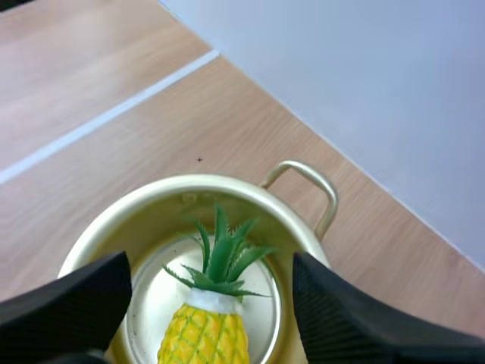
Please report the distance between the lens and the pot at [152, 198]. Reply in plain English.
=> Depth: 0.195 metres.
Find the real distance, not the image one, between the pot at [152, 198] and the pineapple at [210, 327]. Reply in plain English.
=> Estimated: 0.089 metres.
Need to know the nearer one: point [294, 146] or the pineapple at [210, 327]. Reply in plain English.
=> The pineapple at [210, 327], by the look of it.
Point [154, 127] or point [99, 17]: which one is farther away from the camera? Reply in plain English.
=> Point [99, 17], by depth.
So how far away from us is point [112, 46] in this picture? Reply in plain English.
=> 0.355 metres or so.
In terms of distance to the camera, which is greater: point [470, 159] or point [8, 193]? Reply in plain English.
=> Point [8, 193] is more distant.
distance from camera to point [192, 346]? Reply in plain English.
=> That's 0.146 metres.
